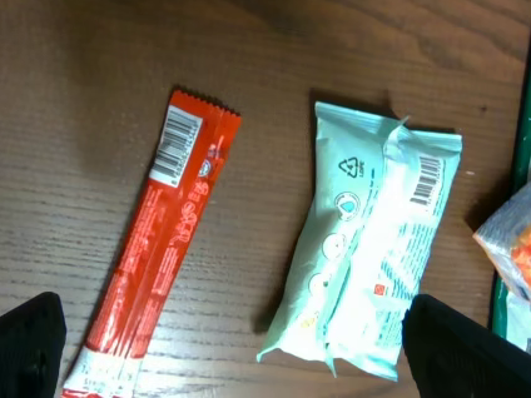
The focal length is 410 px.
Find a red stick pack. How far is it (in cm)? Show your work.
Position in the image: (167, 242)
Opposite edges: (125, 243), (181, 264)
Apparent size = sqrt((181 - 125)^2 + (264 - 243)^2) = 60 px
Real size ≈ 2.8 cm
Distance from the camera = focal length * real size / apparent size = 410 * 2.8 / 60 = 19.1 cm
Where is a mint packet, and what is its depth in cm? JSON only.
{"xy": [366, 248], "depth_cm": 19.1}
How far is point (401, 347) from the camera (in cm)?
23.5
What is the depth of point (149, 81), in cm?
18.0
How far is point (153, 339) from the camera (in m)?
0.201
